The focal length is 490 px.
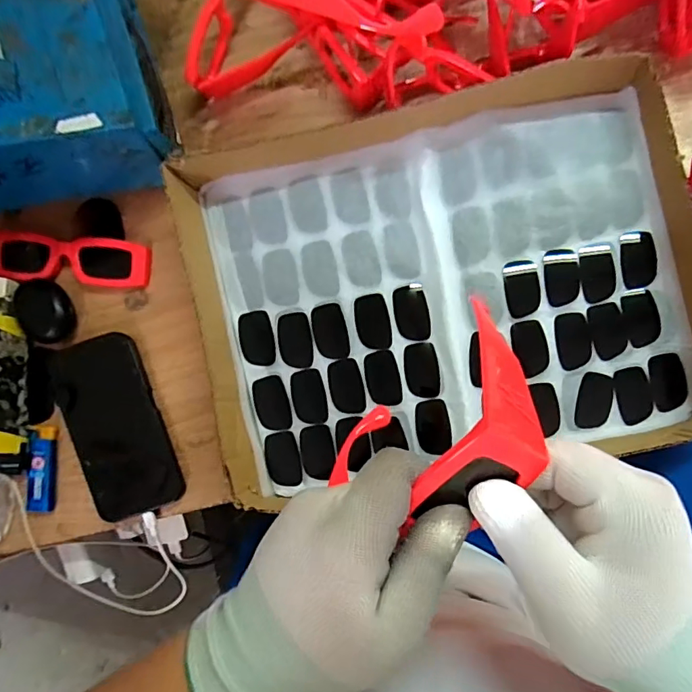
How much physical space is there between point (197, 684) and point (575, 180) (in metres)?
0.455

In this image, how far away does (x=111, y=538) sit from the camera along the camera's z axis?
570 millimetres

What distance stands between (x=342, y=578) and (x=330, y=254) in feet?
1.102

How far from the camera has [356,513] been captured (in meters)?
0.186

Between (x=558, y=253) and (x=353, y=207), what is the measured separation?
189mm

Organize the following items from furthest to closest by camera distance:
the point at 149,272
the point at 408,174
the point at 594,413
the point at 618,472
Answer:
the point at 149,272 → the point at 408,174 → the point at 594,413 → the point at 618,472

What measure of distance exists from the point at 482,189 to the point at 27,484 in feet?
1.638

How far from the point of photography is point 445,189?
45.9cm

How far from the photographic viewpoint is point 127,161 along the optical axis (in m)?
0.468

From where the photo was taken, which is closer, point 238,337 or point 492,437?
point 492,437

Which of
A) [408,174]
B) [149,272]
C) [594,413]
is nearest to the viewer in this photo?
[594,413]

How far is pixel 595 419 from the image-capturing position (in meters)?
0.404

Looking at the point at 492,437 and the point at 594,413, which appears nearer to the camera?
the point at 492,437

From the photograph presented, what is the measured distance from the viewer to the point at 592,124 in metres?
0.433

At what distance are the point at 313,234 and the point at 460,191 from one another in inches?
5.39

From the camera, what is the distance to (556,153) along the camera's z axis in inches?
17.21

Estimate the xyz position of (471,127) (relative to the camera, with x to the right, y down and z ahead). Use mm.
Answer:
(113, -183, 450)

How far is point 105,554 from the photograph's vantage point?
22.42 inches

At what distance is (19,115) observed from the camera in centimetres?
42.1

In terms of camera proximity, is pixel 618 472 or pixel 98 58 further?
pixel 98 58

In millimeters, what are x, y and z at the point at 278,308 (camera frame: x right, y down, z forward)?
(-56, -29, 475)

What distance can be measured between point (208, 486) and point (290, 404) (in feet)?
0.383

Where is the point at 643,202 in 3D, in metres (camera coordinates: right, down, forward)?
(0.265, -0.125, 0.427)
